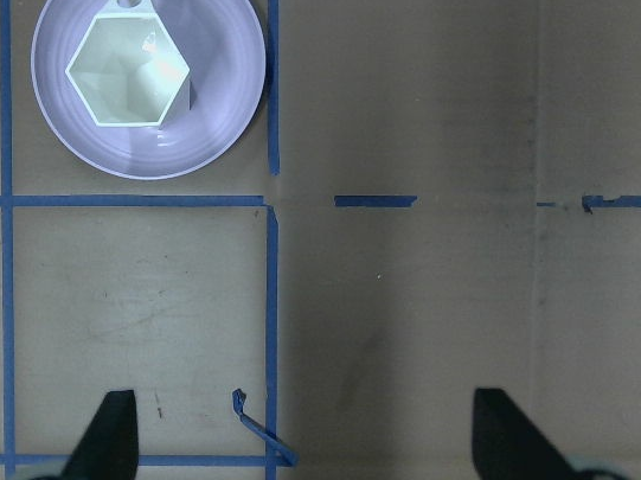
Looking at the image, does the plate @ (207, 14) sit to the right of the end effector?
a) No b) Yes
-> a
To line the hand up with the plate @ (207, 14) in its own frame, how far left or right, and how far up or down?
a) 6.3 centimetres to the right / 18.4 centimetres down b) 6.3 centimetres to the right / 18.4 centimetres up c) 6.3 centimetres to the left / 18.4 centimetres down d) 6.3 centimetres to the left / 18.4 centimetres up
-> d
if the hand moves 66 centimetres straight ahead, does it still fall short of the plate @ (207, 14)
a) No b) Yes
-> a
